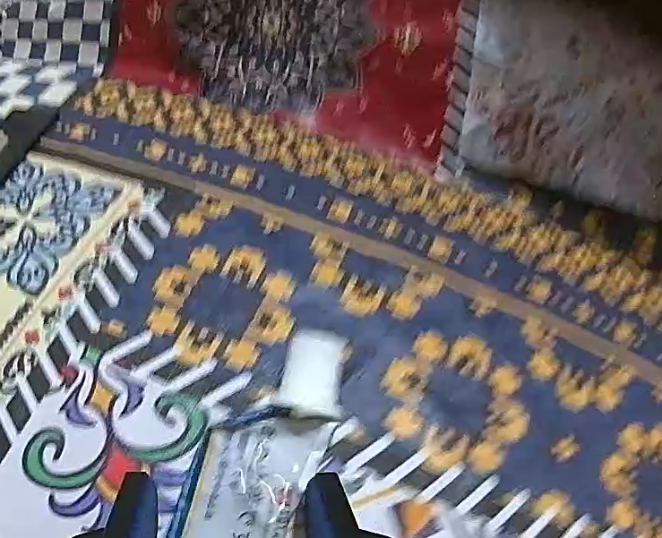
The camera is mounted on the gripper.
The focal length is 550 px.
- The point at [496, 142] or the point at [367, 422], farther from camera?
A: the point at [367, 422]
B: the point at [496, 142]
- B
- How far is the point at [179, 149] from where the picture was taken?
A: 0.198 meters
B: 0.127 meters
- A
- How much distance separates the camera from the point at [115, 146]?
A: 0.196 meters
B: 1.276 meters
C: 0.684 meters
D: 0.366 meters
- A
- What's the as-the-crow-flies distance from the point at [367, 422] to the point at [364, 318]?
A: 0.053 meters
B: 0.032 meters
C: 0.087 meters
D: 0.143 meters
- B
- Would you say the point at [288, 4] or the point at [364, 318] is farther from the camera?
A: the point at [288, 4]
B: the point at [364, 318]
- A
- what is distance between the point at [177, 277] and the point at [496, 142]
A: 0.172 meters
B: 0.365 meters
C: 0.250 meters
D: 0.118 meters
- A
